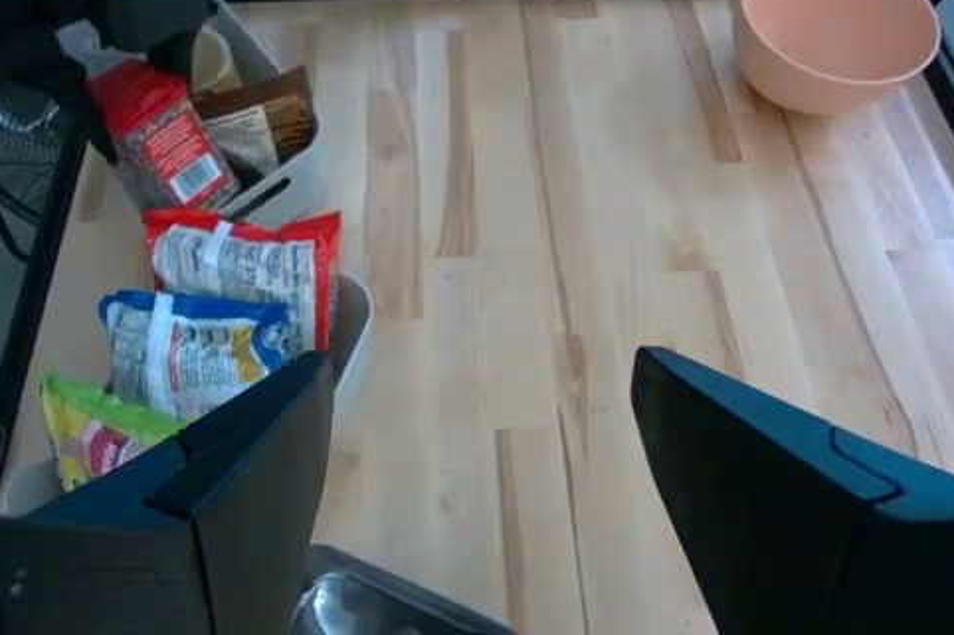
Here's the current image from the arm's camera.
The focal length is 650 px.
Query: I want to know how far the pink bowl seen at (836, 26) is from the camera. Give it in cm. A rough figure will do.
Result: 54 cm
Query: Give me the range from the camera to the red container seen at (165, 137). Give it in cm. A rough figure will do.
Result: 36 cm
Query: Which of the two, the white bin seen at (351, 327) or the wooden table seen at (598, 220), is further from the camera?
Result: the wooden table
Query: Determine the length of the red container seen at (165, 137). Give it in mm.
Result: 87 mm
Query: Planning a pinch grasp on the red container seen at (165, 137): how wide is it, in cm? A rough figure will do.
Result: 5 cm
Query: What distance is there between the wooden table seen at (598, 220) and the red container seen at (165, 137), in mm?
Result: 310 mm
